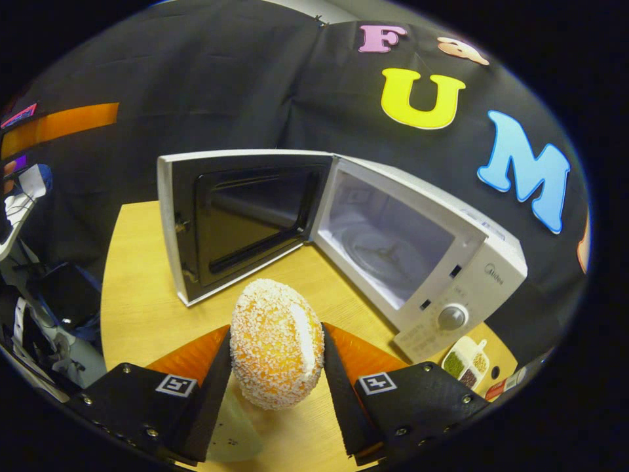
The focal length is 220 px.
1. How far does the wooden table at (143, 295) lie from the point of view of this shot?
24.0 cm
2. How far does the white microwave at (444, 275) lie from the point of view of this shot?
23.6 cm
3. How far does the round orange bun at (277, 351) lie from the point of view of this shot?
10.0 cm
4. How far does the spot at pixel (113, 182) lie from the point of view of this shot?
64.7 cm
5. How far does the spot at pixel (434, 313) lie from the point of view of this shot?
24.2 cm
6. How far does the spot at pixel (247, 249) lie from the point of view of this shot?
32.9 cm
